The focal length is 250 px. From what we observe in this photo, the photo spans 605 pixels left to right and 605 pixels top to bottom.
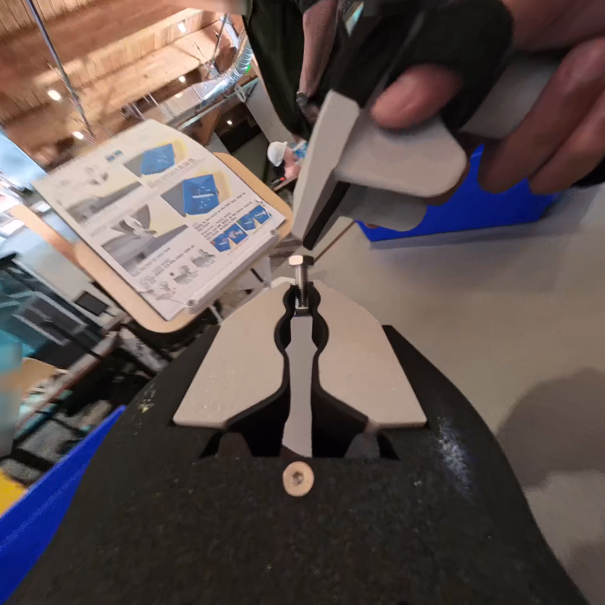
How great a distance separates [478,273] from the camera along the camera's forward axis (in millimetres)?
290

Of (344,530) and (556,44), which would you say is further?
(556,44)

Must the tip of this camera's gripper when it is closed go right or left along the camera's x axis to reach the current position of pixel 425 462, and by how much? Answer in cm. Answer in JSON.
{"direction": "right", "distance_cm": 2.8}

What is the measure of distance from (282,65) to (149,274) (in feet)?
2.906

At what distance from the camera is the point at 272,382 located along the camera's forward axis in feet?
0.239

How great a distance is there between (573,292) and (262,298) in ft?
0.875

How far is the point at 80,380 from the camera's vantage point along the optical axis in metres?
2.057

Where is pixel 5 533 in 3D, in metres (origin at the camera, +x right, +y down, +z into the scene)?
(-0.331, 0.258, 0.283)

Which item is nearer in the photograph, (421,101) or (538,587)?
(538,587)

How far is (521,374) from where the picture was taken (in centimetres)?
19.1

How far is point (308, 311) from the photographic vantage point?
0.132m

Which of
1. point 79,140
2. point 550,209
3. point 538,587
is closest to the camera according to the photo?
point 538,587

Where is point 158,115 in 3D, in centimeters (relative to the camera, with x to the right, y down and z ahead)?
(-256.6, -334.1, 452.7)

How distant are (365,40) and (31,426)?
2.893 m

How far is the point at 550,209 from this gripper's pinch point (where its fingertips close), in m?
0.345

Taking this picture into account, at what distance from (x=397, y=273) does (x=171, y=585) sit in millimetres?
390

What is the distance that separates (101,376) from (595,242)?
106.36 inches

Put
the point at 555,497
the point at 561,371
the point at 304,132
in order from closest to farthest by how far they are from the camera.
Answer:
the point at 555,497 < the point at 561,371 < the point at 304,132

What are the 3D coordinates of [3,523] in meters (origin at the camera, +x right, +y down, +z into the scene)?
(-0.330, 0.244, 0.280)

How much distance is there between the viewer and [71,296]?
485.9 cm

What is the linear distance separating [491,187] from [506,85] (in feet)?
0.134

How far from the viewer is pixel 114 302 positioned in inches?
16.60

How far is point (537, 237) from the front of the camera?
0.916 ft

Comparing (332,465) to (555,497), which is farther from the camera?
(555,497)

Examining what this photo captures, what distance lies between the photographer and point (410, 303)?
0.317 m

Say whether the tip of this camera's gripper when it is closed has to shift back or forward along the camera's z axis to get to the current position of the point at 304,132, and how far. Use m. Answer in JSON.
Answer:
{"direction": "forward", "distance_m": 1.726}

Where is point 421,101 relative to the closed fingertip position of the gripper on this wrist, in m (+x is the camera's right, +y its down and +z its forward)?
(0.043, -0.061, -0.055)
